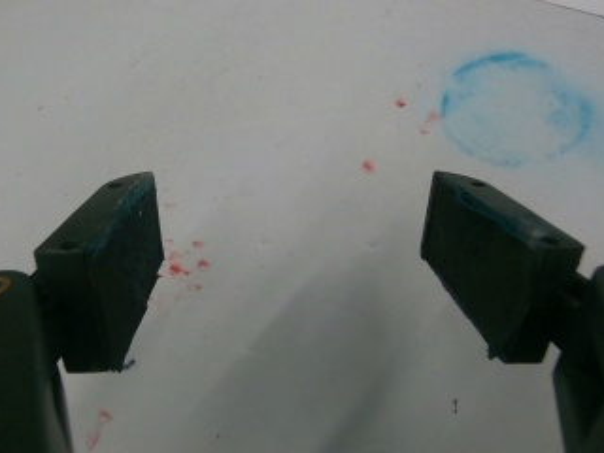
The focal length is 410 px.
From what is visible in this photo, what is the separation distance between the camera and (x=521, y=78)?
15.1cm

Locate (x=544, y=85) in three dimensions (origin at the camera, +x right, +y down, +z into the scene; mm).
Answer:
(84, -49, 148)

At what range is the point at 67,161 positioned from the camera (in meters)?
0.180

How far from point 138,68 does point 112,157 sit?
5.3cm

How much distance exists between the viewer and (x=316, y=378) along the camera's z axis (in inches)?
4.78

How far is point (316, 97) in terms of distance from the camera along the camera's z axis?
167mm

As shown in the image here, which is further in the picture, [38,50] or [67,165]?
[38,50]

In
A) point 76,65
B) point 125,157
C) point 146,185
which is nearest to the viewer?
point 146,185

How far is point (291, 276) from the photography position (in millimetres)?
136

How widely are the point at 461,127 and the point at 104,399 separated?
153 mm

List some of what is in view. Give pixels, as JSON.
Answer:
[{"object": "blue ink ring", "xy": [516, 112]}]

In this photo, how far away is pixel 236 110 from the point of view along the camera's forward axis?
0.565ft

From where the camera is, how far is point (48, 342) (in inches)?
2.54

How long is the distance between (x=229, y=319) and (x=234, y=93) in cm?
9.9

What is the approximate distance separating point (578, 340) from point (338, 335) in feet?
0.215

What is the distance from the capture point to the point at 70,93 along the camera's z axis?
0.200 m

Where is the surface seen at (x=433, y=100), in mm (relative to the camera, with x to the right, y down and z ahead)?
(48, -46, 155)

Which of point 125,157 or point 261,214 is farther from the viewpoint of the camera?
point 125,157
